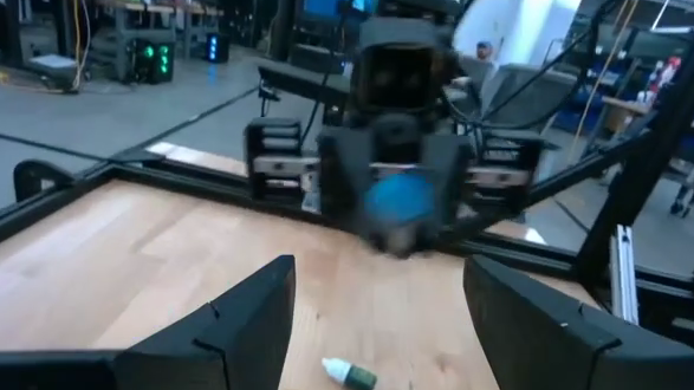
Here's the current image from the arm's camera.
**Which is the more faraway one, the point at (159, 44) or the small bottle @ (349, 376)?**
the point at (159, 44)

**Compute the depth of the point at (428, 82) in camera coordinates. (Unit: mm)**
237 mm

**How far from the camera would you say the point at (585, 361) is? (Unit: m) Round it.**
0.06 m

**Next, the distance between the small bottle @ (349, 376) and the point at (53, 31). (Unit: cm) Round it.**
495 cm

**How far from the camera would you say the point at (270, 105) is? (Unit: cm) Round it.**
113 cm

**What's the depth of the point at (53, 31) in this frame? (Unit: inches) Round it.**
151 in

